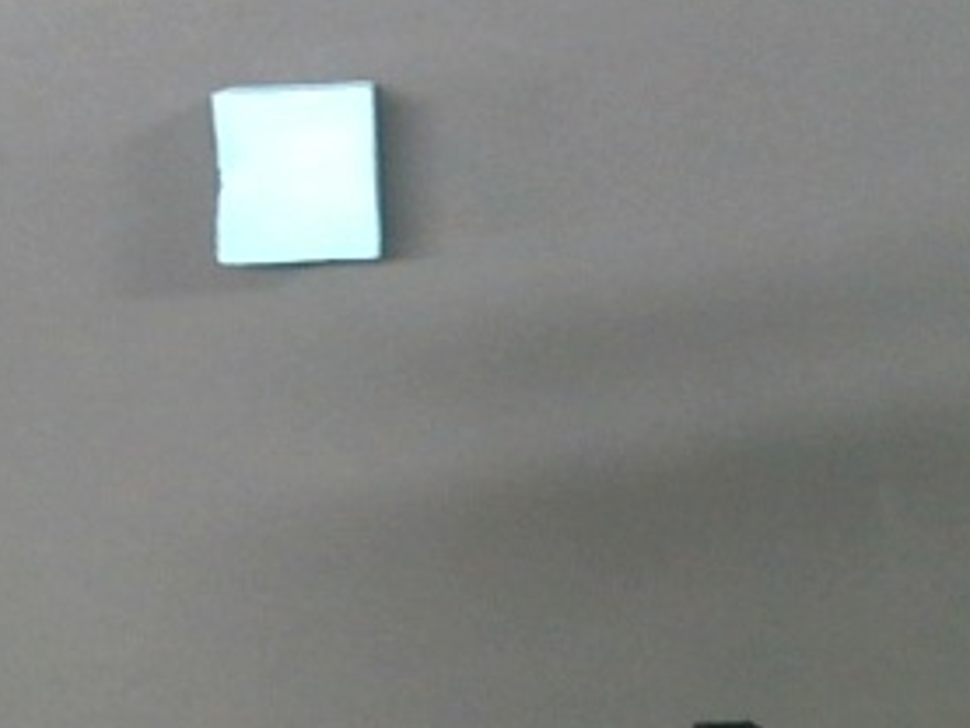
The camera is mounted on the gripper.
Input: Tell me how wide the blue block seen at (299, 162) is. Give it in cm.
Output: Just about 6 cm.
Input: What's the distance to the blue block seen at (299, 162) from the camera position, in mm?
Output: The depth is 489 mm.
